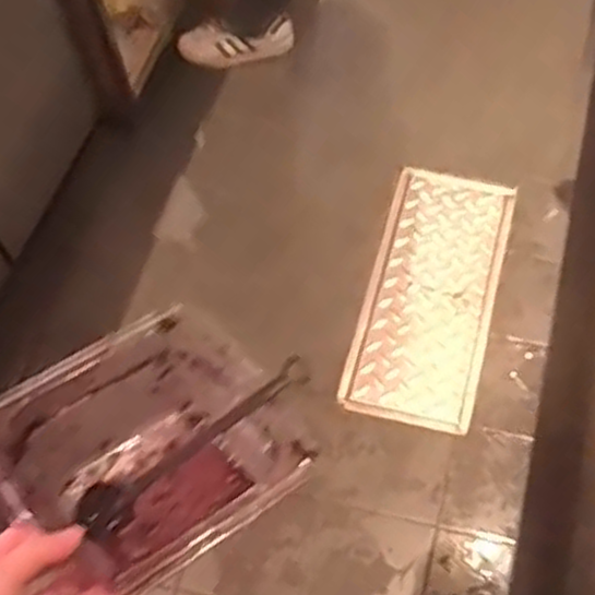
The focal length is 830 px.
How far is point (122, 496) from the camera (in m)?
0.554
